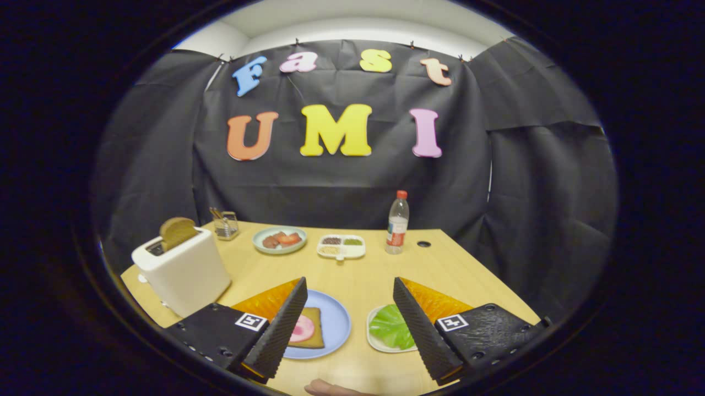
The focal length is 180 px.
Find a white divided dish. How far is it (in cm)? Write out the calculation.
Pixel: (341, 246)
Opposite edges: (316, 247), (365, 247)
Size in pixels = 365 − 316 = 49 px
True size ≈ 15.8 cm
Distance from the camera = focal length × true size / size in pixels = 180 × 15.8 / 49 = 58.0 cm
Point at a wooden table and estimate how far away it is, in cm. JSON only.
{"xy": [379, 275], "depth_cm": 42.6}
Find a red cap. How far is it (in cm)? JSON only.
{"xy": [402, 195], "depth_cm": 53.0}
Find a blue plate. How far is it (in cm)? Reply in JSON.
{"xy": [337, 319], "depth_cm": 24.4}
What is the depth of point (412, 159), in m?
0.851
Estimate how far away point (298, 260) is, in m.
0.478
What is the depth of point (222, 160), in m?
0.772
